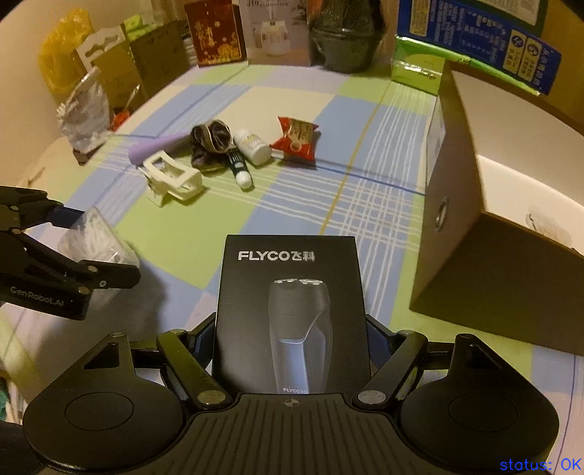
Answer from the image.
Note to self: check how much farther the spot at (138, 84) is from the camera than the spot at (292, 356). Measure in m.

approx. 0.74 metres

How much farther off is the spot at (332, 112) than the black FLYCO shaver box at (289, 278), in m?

approx. 0.21 metres

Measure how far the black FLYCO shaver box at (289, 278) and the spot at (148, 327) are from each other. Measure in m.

approx. 0.15 metres

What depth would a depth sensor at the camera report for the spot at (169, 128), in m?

approx. 0.36 metres

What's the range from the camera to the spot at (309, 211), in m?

approx. 0.25 metres

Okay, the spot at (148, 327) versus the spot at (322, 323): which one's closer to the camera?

the spot at (322, 323)

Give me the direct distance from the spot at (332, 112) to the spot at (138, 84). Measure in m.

approx. 1.00 metres

